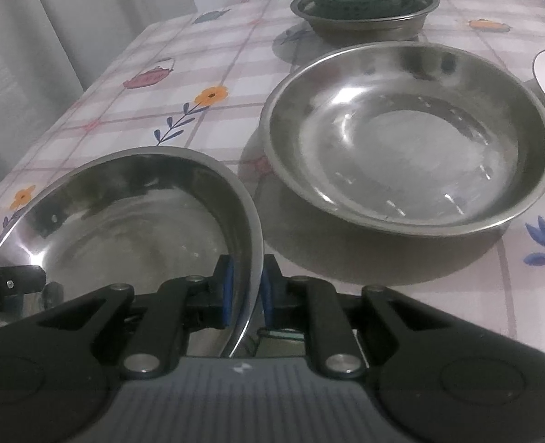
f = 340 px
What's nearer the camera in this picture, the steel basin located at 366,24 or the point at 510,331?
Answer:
point at 510,331
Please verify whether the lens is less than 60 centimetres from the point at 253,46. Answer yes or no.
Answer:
yes
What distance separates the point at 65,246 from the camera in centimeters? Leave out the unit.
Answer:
19.1
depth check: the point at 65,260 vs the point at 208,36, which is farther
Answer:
point at 208,36
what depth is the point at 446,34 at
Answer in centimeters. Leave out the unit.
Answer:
31.5
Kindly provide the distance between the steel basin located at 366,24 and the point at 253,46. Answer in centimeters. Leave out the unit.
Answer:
16.0
